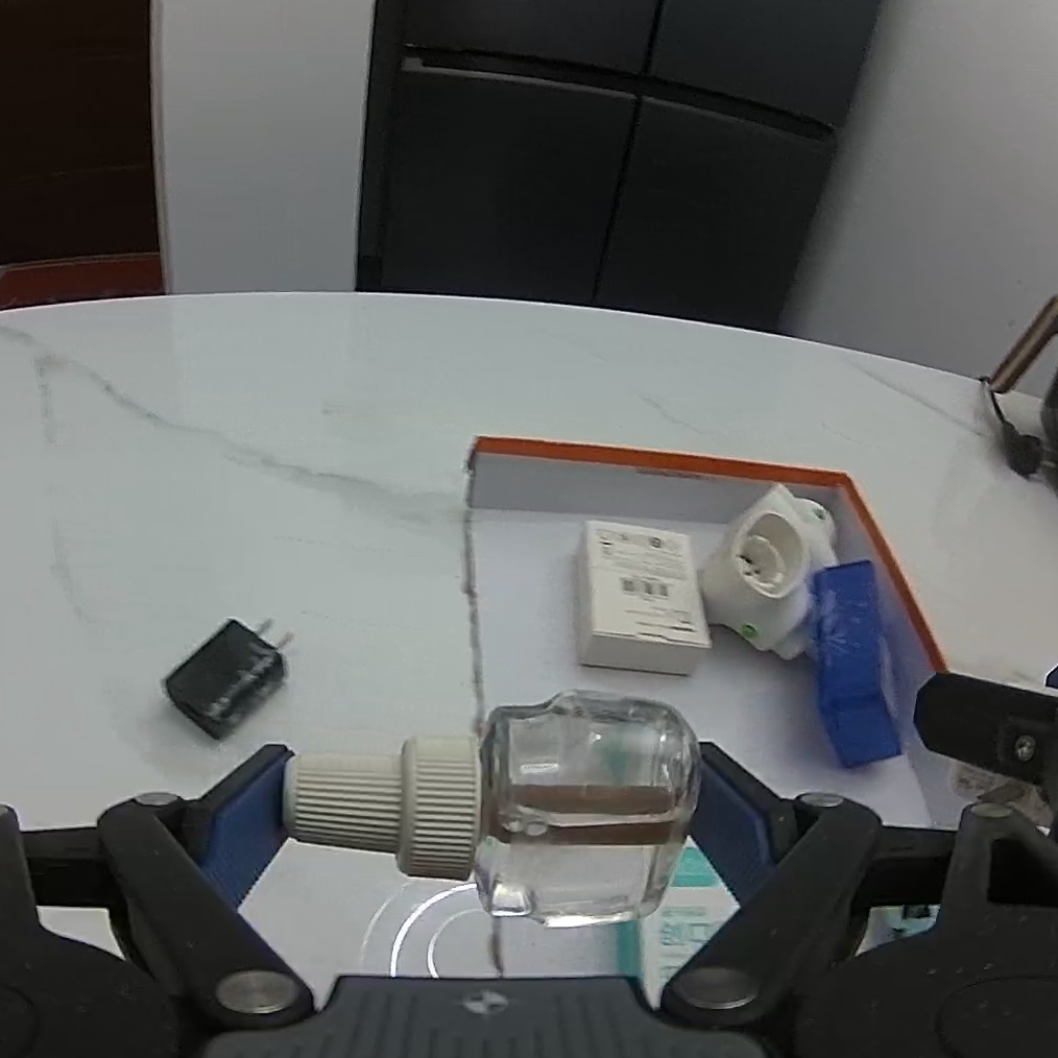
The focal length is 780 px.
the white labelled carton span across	61 millimeters
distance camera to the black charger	309 millimeters
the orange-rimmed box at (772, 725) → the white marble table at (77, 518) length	376 millimeters
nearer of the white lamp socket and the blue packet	the blue packet
